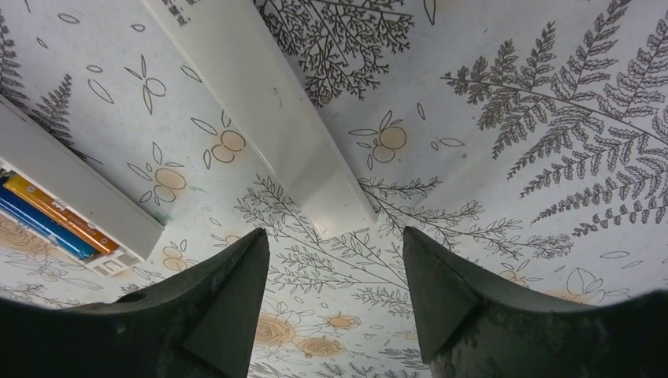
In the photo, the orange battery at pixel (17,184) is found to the left of the gripper.
